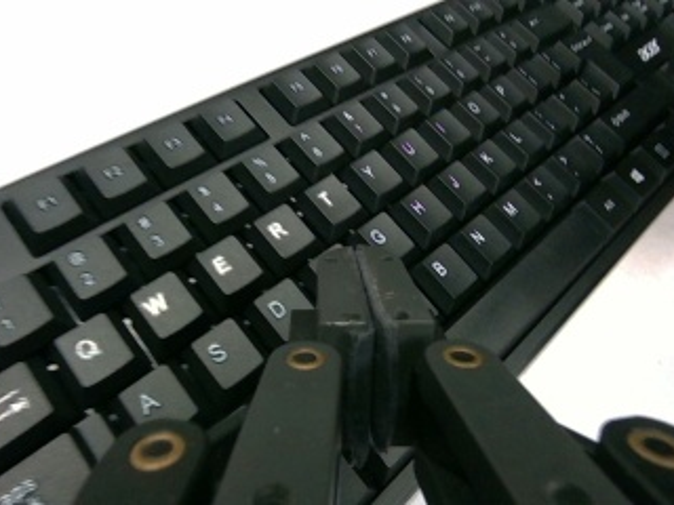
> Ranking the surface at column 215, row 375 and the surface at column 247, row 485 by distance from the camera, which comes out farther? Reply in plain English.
Of the pair the surface at column 215, row 375 and the surface at column 247, row 485, the one farther out is the surface at column 215, row 375.
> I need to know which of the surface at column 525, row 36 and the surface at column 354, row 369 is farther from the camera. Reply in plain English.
In this photo, of the surface at column 525, row 36 and the surface at column 354, row 369, the more distant one is the surface at column 525, row 36.
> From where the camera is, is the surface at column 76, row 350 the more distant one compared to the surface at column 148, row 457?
yes
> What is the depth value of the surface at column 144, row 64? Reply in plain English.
The camera sees the surface at column 144, row 64 at a depth of 17.5 centimetres.
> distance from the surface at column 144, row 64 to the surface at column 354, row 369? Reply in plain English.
The distance from the surface at column 144, row 64 to the surface at column 354, row 369 is 15.6 centimetres.
